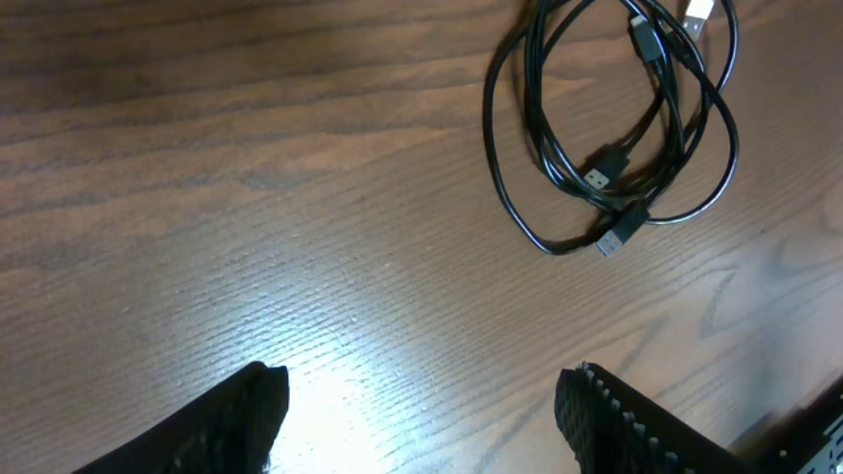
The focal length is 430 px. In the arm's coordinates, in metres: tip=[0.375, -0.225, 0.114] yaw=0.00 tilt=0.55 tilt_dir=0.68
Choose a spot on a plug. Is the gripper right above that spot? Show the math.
Plug: at (634, 216)
Going straight down, the gripper lands at: (313, 280)
Gap right in the picture ≈ 0.197 m
Gap up in the picture ≈ 0.027 m
Picture right, in the arm's axes = (cos(yaw), sin(yaw)) = (cos(0.00), sin(0.00)) = (1.000, 0.000)
Picture up, in the arm's axes = (-sin(yaw), cos(yaw)) = (0.000, 1.000)
Move = gap right * picture right + gap up * picture up = 0.197 * (1.000, 0.000) + 0.027 * (0.000, 1.000) = (0.197, 0.027) m
New position = tip + move = (0.375, -0.225) + (0.197, 0.027) = (0.572, -0.198) m
Distance to move = sqrt(0.197^2 + 0.027^2) = 0.199 m
Lined up (within 0.02 m)? 0.199 >= 0.02, so no
